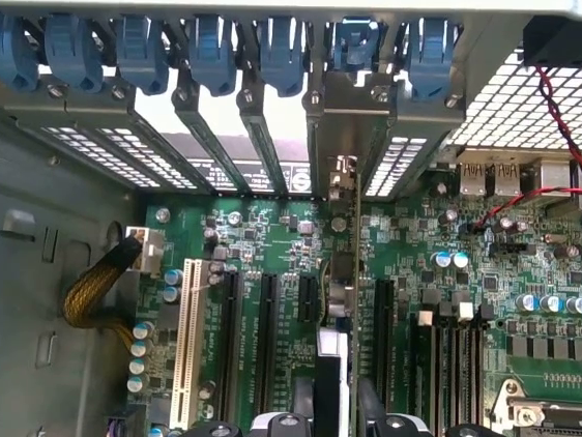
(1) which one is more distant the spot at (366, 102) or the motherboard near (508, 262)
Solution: motherboard near (508, 262)
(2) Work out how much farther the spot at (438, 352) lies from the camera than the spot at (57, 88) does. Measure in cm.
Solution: 7.4
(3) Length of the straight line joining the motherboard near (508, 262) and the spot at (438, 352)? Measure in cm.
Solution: 6.4
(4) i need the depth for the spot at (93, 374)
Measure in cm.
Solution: 20.0
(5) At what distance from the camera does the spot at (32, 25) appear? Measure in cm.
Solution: 12.0
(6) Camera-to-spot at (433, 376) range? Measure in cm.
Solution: 20.4
